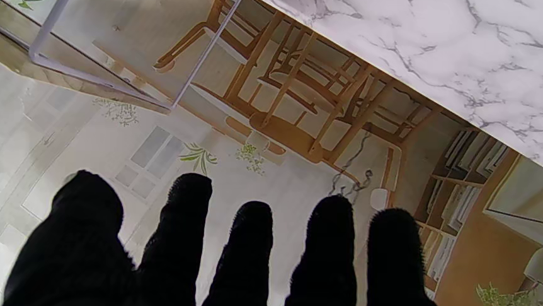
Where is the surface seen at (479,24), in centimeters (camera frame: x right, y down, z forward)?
(14.1, -8.9, 26.1)

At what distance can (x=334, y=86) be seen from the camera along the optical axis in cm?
79.3

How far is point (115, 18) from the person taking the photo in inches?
28.88

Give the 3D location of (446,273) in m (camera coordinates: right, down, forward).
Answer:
(0.345, 0.242, 0.753)

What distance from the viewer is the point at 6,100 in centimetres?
65.2

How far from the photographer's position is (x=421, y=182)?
790 millimetres

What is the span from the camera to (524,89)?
30.6 centimetres

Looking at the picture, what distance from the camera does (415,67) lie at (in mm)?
379

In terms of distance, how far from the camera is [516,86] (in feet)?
1.013

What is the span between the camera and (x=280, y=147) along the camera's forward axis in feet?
2.450

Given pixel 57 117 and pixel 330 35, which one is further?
pixel 57 117

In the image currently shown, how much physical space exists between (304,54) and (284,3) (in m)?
0.380

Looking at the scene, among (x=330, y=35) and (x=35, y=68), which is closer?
(x=35, y=68)

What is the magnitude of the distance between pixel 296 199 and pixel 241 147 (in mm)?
155

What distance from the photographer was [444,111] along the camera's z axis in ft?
2.699

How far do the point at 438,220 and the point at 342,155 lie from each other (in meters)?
0.235

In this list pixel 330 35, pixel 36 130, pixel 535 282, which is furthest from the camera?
pixel 535 282

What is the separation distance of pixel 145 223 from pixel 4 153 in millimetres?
331

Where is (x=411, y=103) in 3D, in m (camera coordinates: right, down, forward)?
(0.304, -0.111, 0.822)

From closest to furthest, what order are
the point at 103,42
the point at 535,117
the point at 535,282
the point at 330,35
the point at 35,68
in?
the point at 35,68 < the point at 535,117 < the point at 330,35 < the point at 103,42 < the point at 535,282

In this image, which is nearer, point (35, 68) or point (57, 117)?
point (35, 68)

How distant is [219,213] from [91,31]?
496 millimetres
